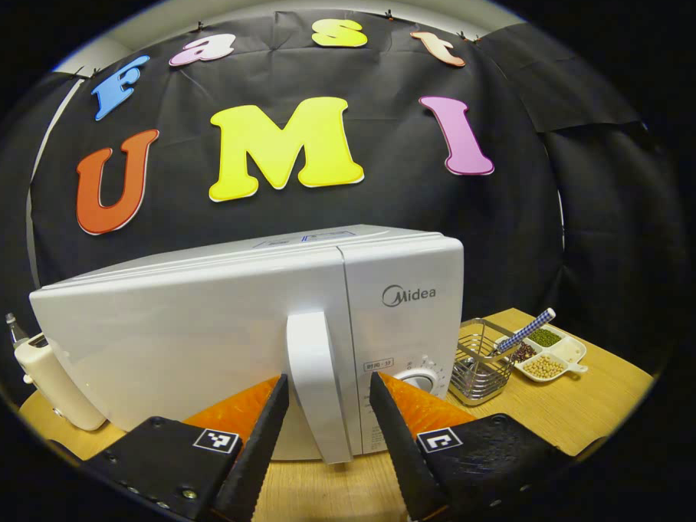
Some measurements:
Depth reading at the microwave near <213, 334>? 11.0 cm
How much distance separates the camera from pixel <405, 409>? 9.1 cm
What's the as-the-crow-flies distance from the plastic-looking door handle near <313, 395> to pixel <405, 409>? 4.4 cm
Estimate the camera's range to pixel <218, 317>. 10.9 cm
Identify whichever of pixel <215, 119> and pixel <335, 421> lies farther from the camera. pixel <215, 119>
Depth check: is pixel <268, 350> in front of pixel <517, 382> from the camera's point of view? yes
